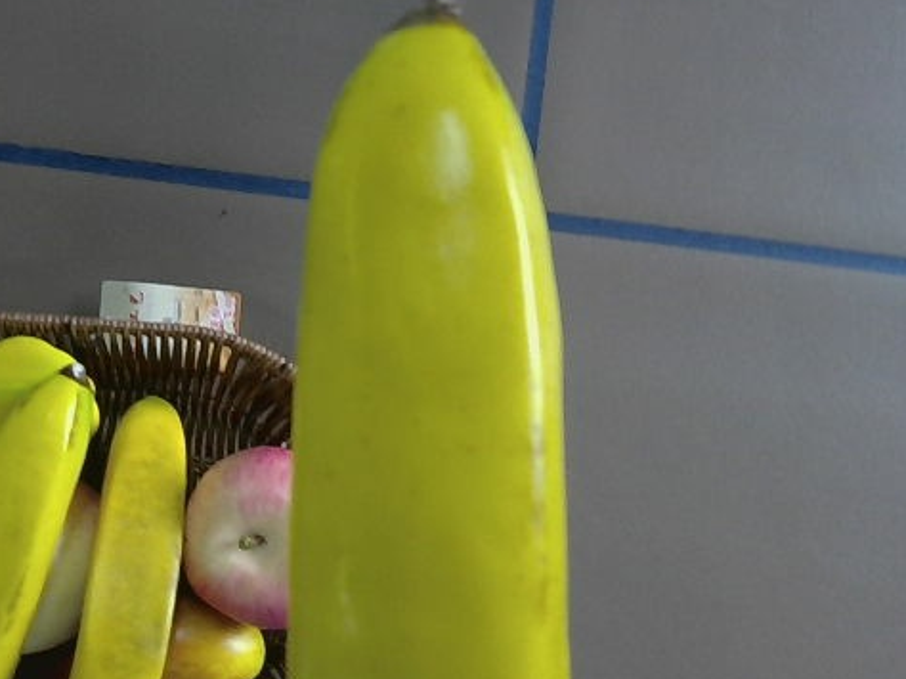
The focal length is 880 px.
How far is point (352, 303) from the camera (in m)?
0.120
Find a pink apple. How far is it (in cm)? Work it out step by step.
Location: (236, 547)
Edges: (234, 617), (239, 451)
Size in the image = sqrt((239 - 234)**2 + (617 - 451)**2) = 166 px
True size ~ 7.3 cm
Distance from the camera = focal length * true size / size in the image = 880 * 7.3 / 166 = 38.7 cm
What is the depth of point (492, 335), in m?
0.116
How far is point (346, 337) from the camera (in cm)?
12.0
